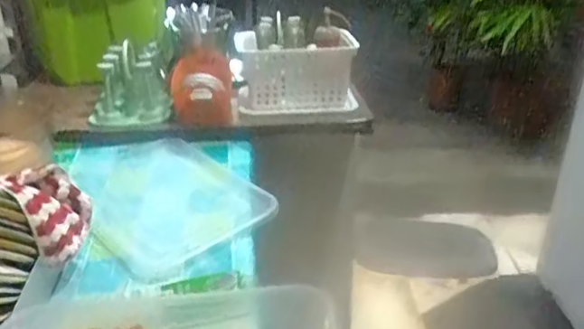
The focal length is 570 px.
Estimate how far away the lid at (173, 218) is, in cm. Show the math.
Opposite edges: (93, 209), (277, 209)
Real size ≈ 31.5 cm
Size in the image = 277 − 93 = 184 px
Distance from the camera = focal length × real size / size in the image = 570 × 31.5 / 184 = 97.6 cm
